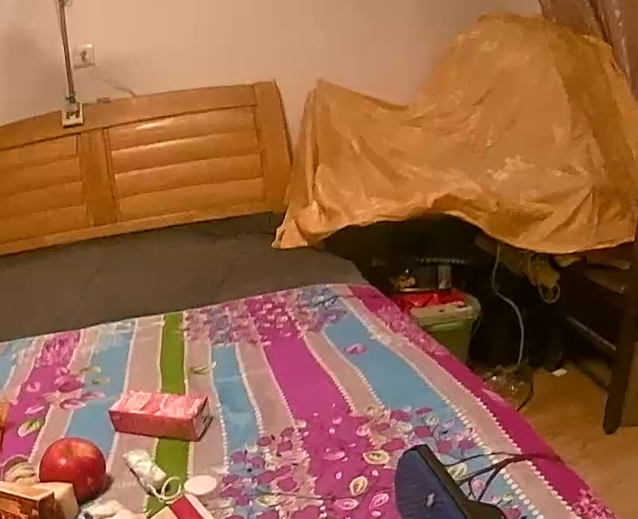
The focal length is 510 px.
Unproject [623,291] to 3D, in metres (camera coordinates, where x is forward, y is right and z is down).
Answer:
(1.293, 0.915, 0.065)

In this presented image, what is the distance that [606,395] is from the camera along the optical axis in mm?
1509

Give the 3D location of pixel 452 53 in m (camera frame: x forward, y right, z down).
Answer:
(1.968, 0.599, -0.859)

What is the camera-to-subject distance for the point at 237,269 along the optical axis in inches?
53.80

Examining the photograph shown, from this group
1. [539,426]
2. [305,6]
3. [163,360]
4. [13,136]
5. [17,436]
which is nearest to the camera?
[17,436]

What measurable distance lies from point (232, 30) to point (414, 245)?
1.132 metres

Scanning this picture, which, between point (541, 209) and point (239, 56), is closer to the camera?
point (541, 209)

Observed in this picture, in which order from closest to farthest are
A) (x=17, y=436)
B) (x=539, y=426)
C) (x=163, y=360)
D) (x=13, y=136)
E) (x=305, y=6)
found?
(x=17, y=436) → (x=163, y=360) → (x=539, y=426) → (x=13, y=136) → (x=305, y=6)

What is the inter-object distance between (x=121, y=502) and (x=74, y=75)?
183.1cm

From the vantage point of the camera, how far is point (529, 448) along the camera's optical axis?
525mm

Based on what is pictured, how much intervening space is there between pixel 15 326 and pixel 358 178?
3.546 ft

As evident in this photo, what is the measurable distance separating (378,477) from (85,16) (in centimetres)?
201.2

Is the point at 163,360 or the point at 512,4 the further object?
the point at 512,4

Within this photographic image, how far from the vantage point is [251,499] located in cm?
48.1

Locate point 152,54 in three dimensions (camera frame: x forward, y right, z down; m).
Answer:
(1.856, -0.632, -0.850)

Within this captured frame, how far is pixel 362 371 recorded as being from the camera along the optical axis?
742 millimetres

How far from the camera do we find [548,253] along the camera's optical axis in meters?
1.414

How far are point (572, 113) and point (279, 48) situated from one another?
3.868 ft

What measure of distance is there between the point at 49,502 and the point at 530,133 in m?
1.659

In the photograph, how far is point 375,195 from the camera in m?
1.509

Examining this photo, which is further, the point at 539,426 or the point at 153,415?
the point at 539,426

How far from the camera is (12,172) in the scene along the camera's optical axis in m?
1.751

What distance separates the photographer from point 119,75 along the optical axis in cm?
183.5
